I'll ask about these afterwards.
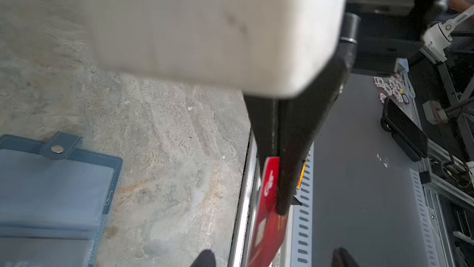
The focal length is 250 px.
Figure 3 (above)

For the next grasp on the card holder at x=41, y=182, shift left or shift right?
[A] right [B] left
[B]
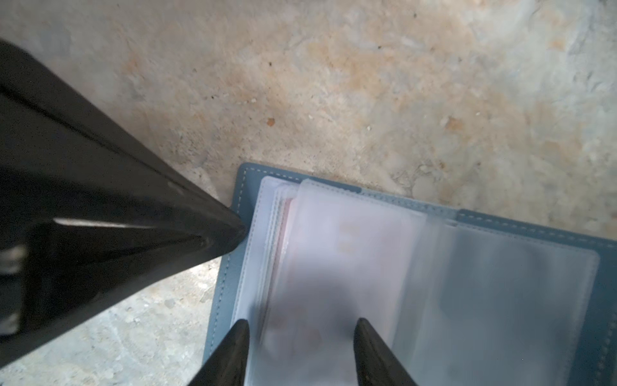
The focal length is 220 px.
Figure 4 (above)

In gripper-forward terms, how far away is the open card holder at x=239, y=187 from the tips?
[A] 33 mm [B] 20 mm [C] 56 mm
[A]
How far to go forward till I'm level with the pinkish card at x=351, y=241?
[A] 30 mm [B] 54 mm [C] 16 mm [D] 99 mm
[C]
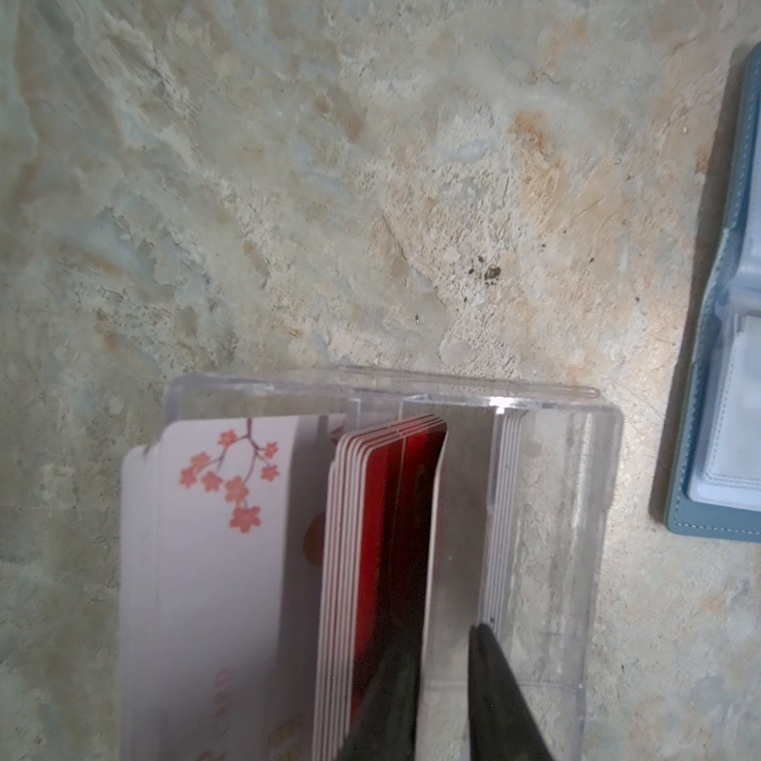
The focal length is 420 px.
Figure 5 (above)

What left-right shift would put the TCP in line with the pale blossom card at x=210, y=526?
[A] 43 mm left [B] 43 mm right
[A]
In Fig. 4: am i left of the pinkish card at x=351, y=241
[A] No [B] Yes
[B]
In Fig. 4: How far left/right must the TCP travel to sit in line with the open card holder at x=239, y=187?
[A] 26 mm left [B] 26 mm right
[A]
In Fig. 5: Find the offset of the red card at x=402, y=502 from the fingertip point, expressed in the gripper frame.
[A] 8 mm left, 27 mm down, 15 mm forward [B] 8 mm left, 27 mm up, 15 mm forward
[B]
